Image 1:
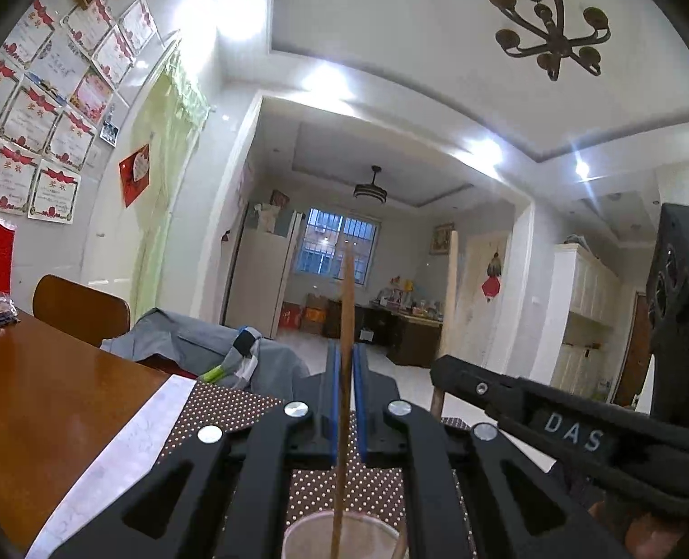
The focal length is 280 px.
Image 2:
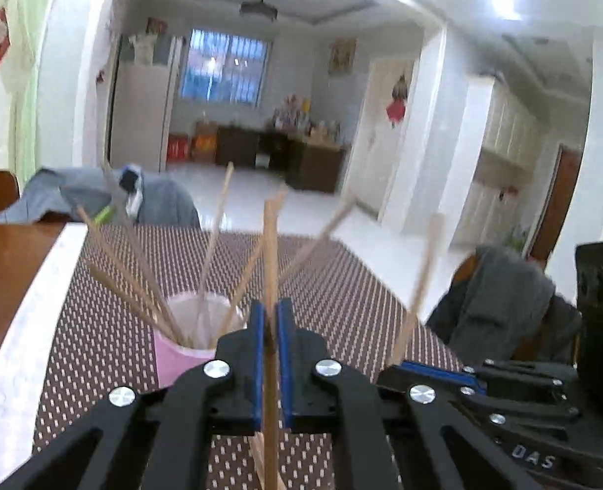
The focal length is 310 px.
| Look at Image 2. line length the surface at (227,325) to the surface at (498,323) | 0.71 meters |
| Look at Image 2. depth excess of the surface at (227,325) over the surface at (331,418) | 0.19 meters |
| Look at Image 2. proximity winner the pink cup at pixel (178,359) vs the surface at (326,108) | the pink cup at pixel (178,359) |
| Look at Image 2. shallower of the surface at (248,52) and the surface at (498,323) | the surface at (498,323) |
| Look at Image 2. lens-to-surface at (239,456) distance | 0.23 meters |
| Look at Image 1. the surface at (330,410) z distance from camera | 0.08 meters |
